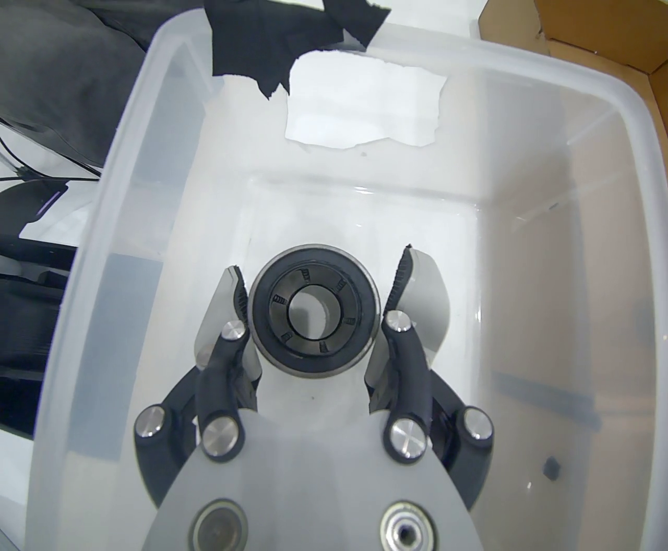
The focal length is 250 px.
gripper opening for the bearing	0.051 metres
